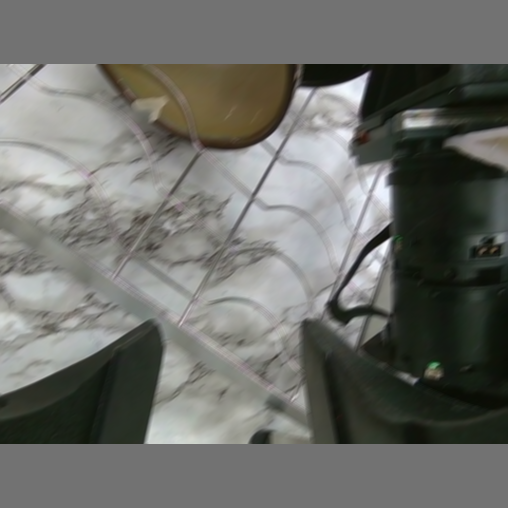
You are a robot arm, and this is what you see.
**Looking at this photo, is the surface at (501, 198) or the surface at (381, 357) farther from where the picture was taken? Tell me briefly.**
The surface at (381, 357) is the farther one.

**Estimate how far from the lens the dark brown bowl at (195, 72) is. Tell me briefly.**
Somewhere near 22.7 cm.

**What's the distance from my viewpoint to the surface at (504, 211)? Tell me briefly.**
About 17.5 cm.

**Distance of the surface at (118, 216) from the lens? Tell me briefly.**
The surface at (118, 216) sits about 24.9 cm away.

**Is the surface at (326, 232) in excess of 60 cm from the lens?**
no

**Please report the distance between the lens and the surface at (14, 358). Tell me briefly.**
Its depth is about 20.0 cm.

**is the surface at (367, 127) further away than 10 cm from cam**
yes

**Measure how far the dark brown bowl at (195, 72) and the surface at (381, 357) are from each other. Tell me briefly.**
Close to 18.3 cm.

